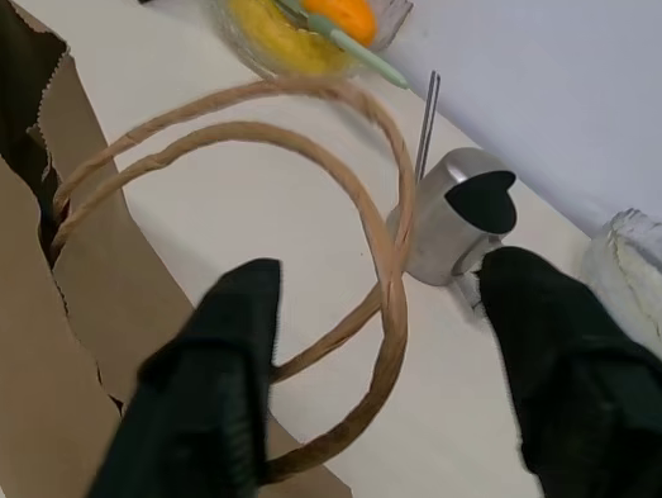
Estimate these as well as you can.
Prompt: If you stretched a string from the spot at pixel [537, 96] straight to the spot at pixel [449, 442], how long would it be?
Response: 39.5 cm.

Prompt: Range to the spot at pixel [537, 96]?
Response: 54.2 cm.

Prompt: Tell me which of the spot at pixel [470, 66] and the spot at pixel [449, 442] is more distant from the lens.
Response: The spot at pixel [470, 66].

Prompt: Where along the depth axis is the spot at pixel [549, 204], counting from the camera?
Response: 59.9 cm.

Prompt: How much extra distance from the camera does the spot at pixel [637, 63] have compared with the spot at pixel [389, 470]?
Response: 18.5 cm.

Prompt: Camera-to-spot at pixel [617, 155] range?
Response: 53.5 cm.

